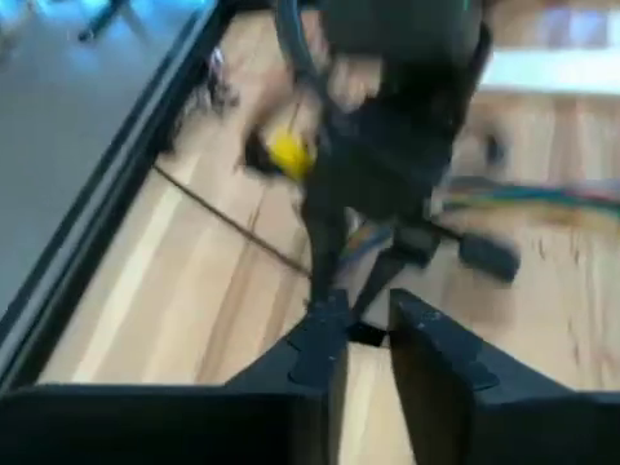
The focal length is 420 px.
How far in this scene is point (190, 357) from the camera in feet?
1.070

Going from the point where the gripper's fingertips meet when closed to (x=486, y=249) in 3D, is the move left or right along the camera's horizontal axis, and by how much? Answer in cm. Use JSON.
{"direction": "right", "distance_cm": 8.2}

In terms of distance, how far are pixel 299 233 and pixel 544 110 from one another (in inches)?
9.40

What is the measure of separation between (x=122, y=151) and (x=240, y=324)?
0.246 m

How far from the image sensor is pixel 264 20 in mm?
544

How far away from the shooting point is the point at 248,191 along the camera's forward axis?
0.398m

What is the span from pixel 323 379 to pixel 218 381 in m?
0.269

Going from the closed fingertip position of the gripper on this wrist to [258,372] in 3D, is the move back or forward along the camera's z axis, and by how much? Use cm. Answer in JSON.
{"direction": "back", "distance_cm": 4.5}

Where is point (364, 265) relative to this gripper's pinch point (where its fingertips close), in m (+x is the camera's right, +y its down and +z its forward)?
(0.021, 0.002, 0.172)

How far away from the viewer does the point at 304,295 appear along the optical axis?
0.327 metres

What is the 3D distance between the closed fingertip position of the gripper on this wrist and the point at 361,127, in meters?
0.118

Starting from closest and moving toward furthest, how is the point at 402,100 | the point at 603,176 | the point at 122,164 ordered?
the point at 402,100, the point at 603,176, the point at 122,164

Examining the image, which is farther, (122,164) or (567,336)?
(122,164)

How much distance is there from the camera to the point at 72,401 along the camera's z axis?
0.035 meters

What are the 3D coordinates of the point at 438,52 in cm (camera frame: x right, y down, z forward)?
(5.8, -8.1, 18.6)

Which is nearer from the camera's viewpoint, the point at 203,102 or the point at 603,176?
the point at 603,176

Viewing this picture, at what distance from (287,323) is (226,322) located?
0.051m

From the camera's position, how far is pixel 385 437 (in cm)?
25.8

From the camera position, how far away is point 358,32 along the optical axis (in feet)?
0.607

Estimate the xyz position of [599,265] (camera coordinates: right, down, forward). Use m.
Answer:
(0.201, 0.023, 0.277)

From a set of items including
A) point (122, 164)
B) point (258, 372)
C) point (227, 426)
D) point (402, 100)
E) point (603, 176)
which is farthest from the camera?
point (122, 164)

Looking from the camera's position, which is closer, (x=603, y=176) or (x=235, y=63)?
(x=603, y=176)

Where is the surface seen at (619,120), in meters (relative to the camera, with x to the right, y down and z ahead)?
(0.252, -0.091, 0.325)

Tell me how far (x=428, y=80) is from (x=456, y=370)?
0.180 meters

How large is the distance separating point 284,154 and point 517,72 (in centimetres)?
25.3

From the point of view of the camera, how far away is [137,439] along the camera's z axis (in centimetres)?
3.6

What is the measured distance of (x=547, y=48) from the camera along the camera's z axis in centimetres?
37.7
